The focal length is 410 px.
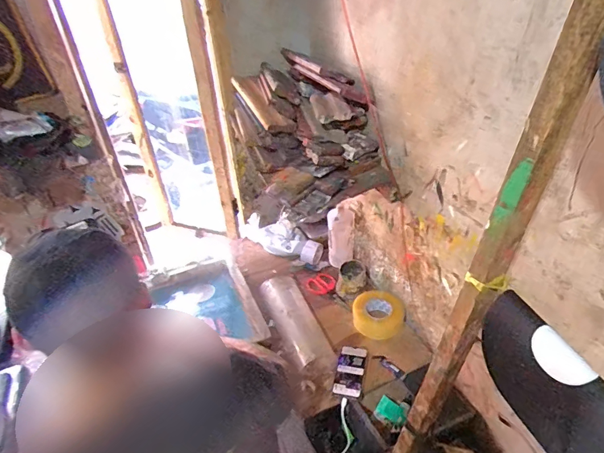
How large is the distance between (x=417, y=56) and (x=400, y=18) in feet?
0.339

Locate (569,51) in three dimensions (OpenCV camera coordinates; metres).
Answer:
(0.264, -0.173, 0.403)

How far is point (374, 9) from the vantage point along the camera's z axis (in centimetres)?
94.4

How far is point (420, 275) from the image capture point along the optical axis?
3.515 ft

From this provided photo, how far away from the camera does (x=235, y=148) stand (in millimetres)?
1430

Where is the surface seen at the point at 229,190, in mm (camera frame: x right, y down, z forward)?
(-286, -142, 1608)

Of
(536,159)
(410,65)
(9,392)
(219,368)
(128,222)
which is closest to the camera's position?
(536,159)

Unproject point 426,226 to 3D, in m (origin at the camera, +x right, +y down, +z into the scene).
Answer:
(0.302, 0.001, 0.986)

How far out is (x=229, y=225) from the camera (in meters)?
1.693

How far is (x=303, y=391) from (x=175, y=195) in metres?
1.702

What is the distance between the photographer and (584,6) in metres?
0.383

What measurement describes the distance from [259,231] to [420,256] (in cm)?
69.0

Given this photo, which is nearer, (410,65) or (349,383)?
(410,65)

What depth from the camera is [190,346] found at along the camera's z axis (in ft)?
4.028

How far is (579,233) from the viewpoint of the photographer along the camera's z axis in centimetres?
60.8

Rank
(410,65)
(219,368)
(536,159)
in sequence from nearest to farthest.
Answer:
(536,159) → (410,65) → (219,368)

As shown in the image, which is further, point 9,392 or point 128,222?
point 128,222

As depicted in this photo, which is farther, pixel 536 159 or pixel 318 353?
pixel 318 353

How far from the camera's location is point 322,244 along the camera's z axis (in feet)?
4.780

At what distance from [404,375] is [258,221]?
0.801 m

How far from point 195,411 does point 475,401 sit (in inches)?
30.92

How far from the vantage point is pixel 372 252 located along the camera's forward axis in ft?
4.299

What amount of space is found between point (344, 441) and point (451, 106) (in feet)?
2.769
